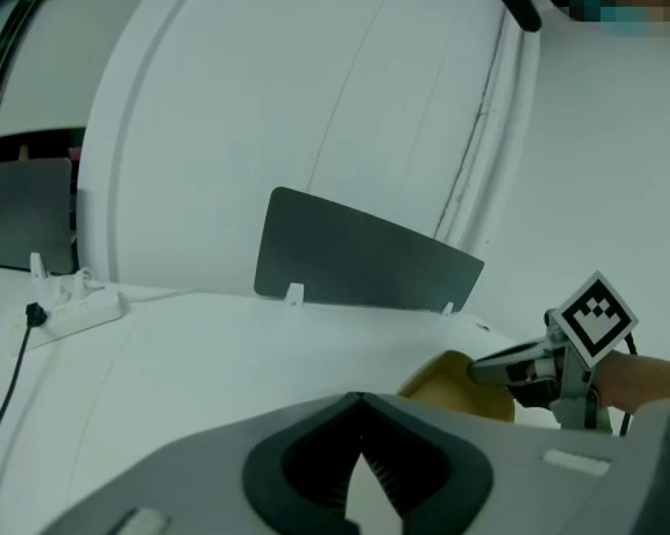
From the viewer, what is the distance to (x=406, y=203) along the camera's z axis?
64.4 centimetres

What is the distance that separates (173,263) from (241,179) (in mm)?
264

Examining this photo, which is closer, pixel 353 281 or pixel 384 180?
pixel 353 281

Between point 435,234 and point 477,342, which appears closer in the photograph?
point 477,342

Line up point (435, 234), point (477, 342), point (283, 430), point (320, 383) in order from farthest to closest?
point (435, 234), point (477, 342), point (320, 383), point (283, 430)

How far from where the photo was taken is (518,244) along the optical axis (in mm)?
694

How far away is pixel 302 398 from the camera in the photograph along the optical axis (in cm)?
25.1

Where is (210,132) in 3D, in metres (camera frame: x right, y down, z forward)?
(-0.282, -0.306, 0.397)

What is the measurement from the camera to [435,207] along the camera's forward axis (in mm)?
691

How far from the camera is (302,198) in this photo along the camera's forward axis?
410 mm

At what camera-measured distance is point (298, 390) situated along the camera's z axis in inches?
10.37

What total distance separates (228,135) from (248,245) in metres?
0.265

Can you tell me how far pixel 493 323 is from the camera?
75.9 centimetres

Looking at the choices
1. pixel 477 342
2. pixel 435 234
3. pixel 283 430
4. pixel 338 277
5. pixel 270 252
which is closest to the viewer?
pixel 283 430

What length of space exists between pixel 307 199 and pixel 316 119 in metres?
0.239

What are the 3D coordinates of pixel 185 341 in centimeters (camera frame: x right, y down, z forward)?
(-24.1, 11.0, 28.3)

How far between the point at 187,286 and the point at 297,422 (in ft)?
1.841

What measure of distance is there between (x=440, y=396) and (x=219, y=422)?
0.887 feet

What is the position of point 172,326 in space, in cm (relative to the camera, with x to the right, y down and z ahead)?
(-28.3, 9.2, 30.2)

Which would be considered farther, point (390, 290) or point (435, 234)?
point (435, 234)

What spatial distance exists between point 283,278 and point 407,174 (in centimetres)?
49.3

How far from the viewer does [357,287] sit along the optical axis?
0.541m

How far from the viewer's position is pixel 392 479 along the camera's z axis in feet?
0.189
